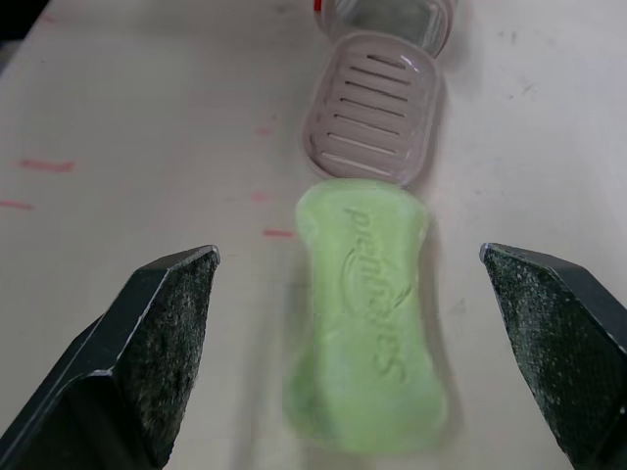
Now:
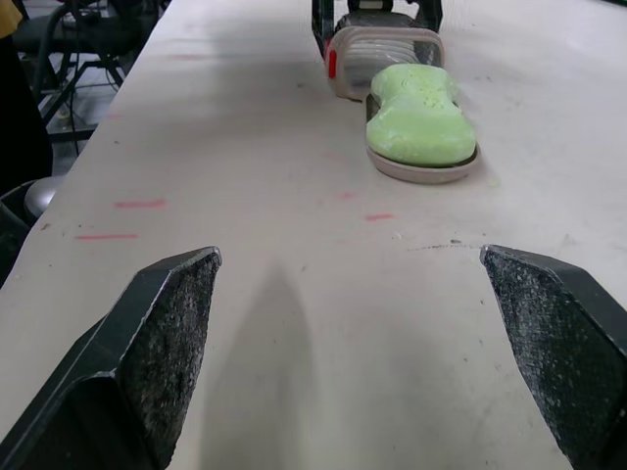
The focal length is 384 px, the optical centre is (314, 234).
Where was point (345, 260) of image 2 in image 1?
hidden
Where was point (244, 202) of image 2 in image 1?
[137, 197]
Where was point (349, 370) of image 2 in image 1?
hidden
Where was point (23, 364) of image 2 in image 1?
out of view
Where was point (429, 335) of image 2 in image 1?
[243, 405]
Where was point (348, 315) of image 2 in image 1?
hidden
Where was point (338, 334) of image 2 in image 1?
hidden
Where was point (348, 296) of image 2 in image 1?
hidden
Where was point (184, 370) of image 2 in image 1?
on the gripper
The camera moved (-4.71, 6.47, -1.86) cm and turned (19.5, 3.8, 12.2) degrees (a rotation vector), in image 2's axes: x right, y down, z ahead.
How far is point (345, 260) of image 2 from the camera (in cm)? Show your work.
In image 1: hidden, so can't triangulate
Depth by eye ≈ 13.4 cm
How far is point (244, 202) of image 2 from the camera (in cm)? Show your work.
In image 1: (137, 197)
Lens distortion: small
With the camera's turn undone = (137, 197) rotated by (-19.5, -3.8, -12.2) degrees = (107, 375)
Disparity in y = 375 − 202 = 173 px
Pixels from centre = 375 − 234 = 141 px
Depth = (focal length × move down − pixels from centre × move ahead) / disparity = (384 × 6.47 − 141 × (-1.86)) / 173 = (2484.48 − (-262.26)) / 173 = 2746.74 / 173 = 15.9 cm
